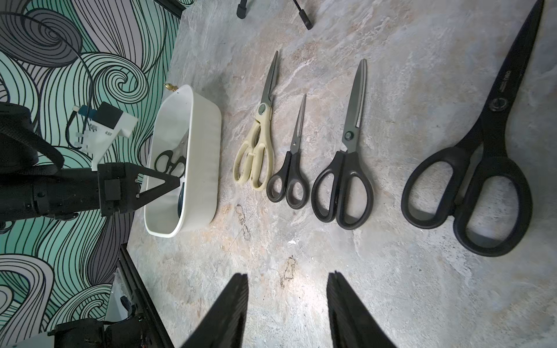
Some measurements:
Fingers up or down in cam image for the small black scissors near (496, 164) ... up
the small black scissors near (496, 164) sideways distance from gripper ... right 147 mm
the small black scissors near (496, 164) camera depth ... 136 mm
